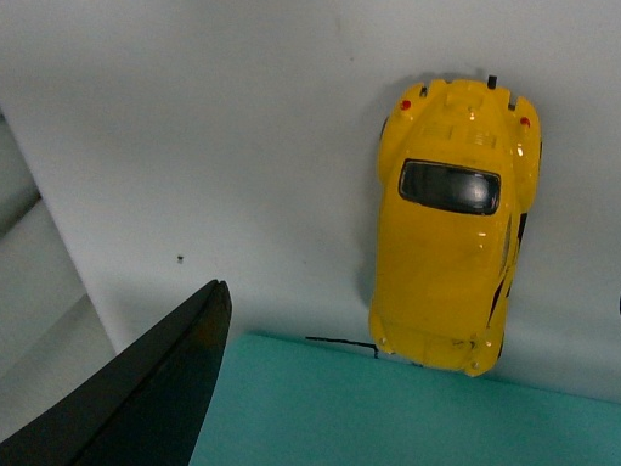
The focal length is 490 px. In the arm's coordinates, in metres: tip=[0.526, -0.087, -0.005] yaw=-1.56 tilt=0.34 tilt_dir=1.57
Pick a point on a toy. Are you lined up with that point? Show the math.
Toy: pixel (458, 224)
Where the gripper would land: (449, 203)
Gap right in the picture: about 0.003 m
Gap up in the picture: about -0.005 m
Picture right, in the arm's axes = (cos(yaw), sin(yaw)) = (cos(-1.56), sin(-1.56)) = (0.011, -1.000)
Picture up, in the arm's axes = (-sin(yaw), cos(yaw)) = (1.000, 0.011)
Move = gap right * picture right + gap up * picture up = 0.003 * (0.011, -1.000) + (-0.005) * (1.000, 0.011) = (-0.005, -0.003) m
Goal = tip + move = (0.526, -0.087) + (-0.005, -0.003) = (0.521, -0.090) m
Distance to move = sqrt((-0.005)^2 + (-0.003)^2) = 0.006 m
Lined up (within 0.02 m)? 0.006 < 0.02, so yes
